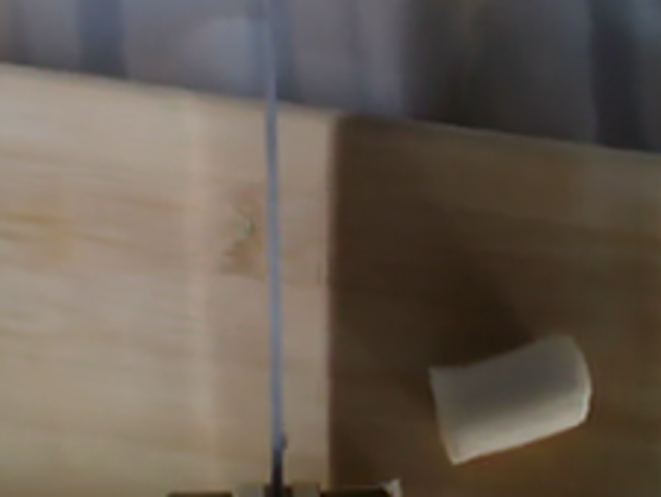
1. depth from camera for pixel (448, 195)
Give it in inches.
11.5 in.
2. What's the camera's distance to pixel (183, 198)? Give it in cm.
29.1 cm.
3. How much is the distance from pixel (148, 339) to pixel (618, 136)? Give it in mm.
117 mm.
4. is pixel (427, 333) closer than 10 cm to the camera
Nope.
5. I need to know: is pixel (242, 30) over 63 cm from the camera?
Nope.
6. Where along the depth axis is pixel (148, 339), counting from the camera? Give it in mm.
292 mm.
